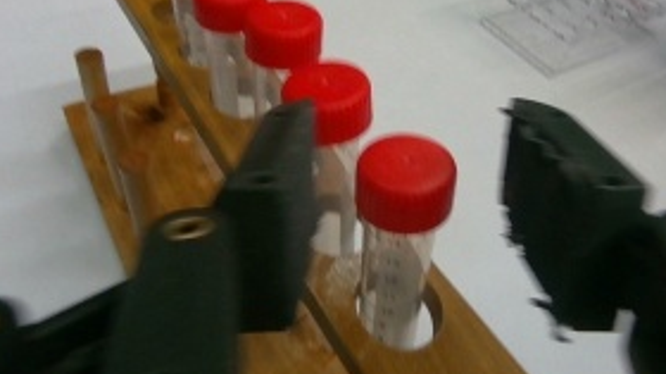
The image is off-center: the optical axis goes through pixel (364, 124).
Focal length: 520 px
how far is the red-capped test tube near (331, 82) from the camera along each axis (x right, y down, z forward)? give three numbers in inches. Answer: -0.3, -0.4, 4.7
